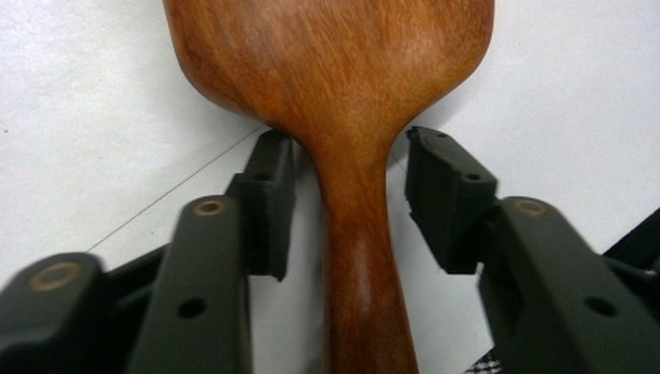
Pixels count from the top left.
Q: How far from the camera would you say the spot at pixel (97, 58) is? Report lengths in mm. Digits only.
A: 107
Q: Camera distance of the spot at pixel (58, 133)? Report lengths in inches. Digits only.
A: 4.2
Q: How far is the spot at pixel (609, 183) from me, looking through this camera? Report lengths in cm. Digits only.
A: 12.2
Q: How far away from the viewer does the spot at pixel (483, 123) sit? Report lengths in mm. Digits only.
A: 118
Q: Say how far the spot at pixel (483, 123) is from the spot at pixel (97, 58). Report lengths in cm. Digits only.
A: 13.0
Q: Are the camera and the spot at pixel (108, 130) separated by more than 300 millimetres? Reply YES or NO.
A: NO
